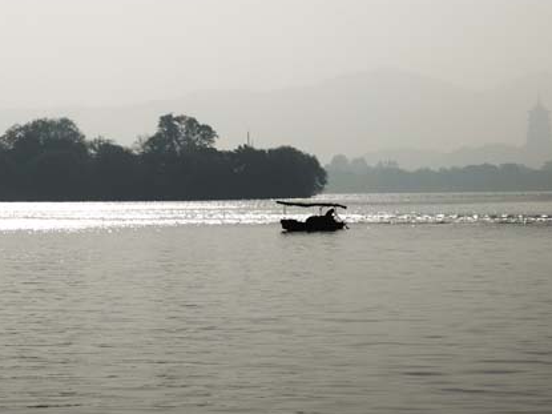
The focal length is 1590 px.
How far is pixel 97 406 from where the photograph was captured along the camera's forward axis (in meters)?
26.4

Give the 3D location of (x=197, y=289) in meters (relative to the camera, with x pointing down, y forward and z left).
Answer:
(3.14, 60.44, 2.98)

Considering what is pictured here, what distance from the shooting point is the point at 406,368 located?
1262 inches

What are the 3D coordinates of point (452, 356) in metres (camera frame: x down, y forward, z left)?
(3.19, 34.50, -3.77)

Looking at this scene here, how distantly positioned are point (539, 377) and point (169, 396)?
7.36 m

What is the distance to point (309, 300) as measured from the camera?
53723 mm

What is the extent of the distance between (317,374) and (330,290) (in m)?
28.0

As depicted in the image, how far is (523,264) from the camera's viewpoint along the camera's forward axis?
7897 centimetres

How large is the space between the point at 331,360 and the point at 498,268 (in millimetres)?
42398

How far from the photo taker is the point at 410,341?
38.1m

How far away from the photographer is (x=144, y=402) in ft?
88.0

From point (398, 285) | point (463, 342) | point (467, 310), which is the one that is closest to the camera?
point (463, 342)

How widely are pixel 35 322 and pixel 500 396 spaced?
65.0 feet

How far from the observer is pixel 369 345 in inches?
1459

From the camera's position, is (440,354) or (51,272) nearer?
(440,354)

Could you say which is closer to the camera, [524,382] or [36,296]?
[524,382]

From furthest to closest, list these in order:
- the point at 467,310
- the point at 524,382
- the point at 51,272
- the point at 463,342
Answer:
1. the point at 51,272
2. the point at 467,310
3. the point at 463,342
4. the point at 524,382

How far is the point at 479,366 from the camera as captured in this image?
1271 inches

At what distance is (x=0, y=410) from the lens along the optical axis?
1015 inches

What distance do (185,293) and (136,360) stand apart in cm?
2390

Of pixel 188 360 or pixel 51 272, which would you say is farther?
pixel 51 272

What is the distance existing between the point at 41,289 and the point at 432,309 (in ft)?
60.3

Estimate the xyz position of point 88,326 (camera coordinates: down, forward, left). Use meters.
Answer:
(3.26, 42.95, 5.09)
